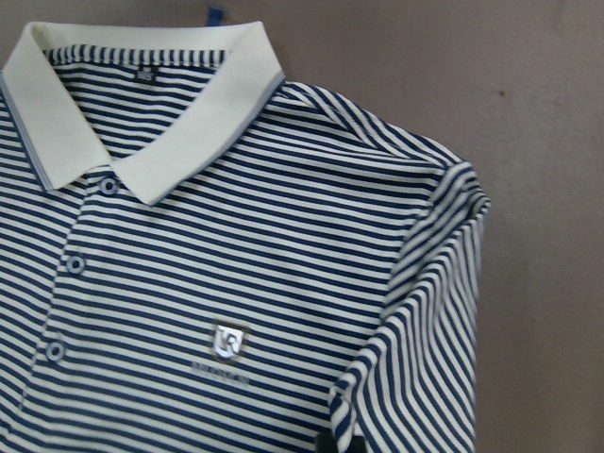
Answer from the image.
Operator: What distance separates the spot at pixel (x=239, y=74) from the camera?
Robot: ~10.6 inches
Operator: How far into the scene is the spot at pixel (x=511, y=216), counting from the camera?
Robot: ~9.3 inches
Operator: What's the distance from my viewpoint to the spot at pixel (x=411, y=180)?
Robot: ~9.4 inches
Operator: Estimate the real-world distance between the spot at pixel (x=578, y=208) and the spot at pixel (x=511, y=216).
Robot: ~1.4 inches
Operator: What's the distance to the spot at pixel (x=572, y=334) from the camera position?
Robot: ~8.6 inches
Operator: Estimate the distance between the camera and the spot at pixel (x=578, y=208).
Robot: ~9.1 inches
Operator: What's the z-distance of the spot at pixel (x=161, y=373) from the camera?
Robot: ~9.2 inches
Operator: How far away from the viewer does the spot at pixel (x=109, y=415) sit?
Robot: ~9.1 inches
